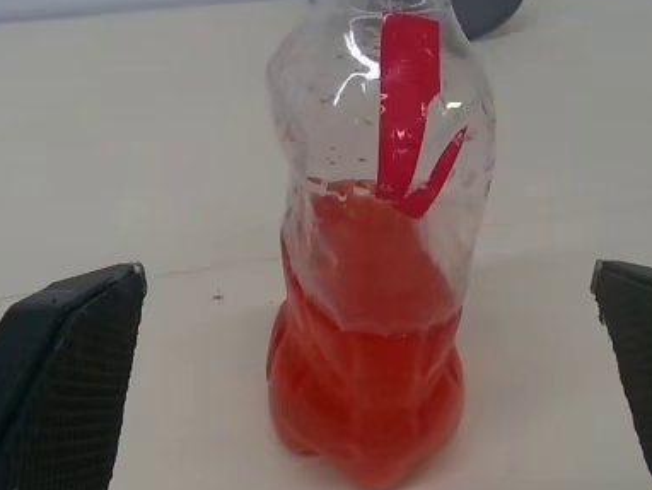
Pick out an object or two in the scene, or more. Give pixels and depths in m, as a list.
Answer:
- red drink [366,369]: 0.173 m

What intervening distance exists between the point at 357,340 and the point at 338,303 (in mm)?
11

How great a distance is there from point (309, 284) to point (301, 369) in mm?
32

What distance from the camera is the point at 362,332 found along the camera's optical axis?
167 millimetres

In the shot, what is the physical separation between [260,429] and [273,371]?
26mm

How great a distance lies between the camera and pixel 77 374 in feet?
0.248

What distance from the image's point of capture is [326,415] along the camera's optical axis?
18.5cm

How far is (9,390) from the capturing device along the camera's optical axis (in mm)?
65

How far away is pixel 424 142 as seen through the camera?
0.491 ft

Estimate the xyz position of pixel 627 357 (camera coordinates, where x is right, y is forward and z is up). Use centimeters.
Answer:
(4.2, 9.6, -1.6)

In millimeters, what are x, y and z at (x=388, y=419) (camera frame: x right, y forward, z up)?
(16, 181, -46)

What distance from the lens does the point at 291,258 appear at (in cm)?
17.3

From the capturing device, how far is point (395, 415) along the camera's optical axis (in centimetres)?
18.1

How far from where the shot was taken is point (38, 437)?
0.217 feet

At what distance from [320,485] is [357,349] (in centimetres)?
5.4
